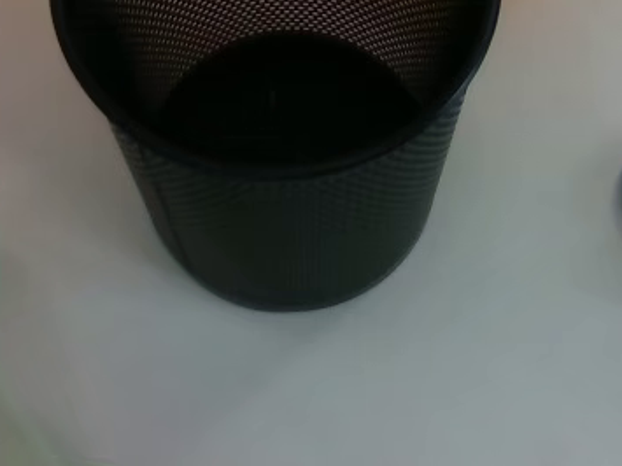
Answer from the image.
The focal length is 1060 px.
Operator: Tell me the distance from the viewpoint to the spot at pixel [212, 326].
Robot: 27.7 centimeters
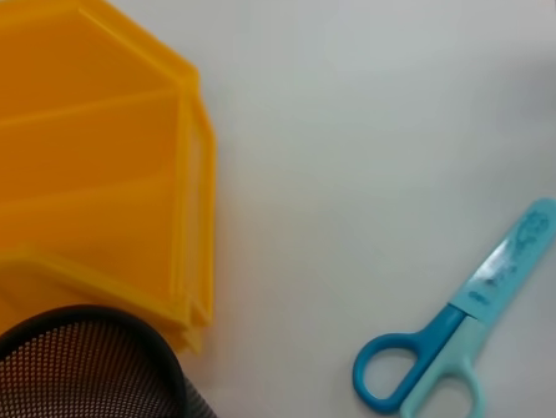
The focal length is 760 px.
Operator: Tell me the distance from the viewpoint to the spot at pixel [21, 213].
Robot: 40.7 centimeters
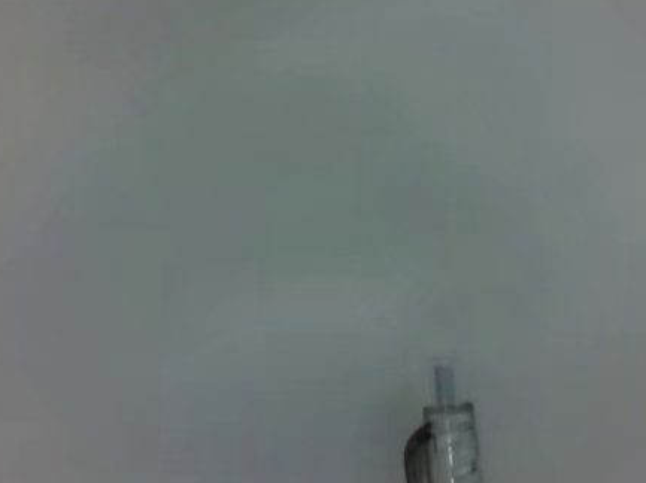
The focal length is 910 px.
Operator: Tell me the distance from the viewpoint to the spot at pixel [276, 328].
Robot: 21.1 centimeters
